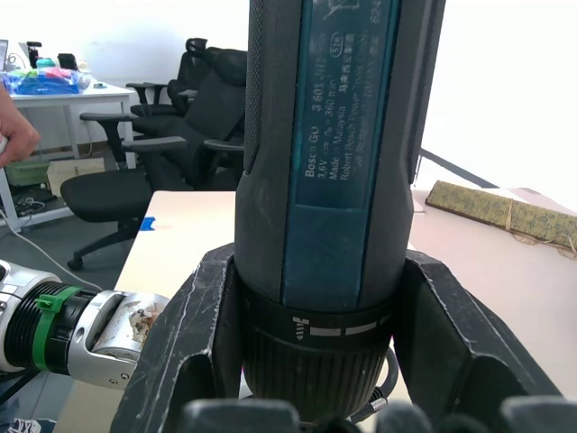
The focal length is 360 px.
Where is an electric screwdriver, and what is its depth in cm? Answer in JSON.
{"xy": [339, 77], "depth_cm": 5.8}
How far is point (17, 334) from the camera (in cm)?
21.4
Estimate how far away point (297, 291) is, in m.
0.068
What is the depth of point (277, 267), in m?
0.068
